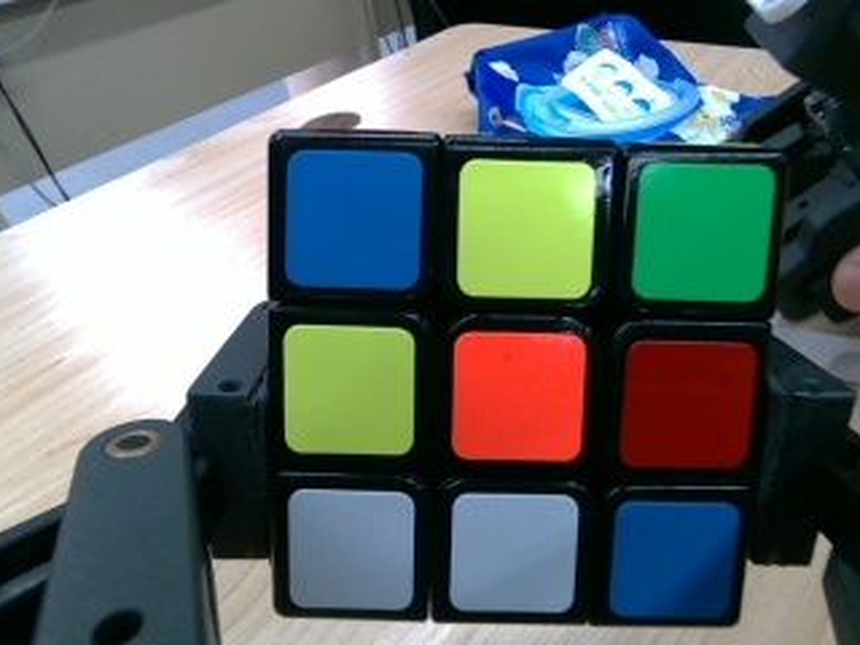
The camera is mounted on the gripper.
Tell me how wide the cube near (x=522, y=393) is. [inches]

Roughly 0.6in

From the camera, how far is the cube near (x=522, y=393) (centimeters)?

Roughly 7.0cm

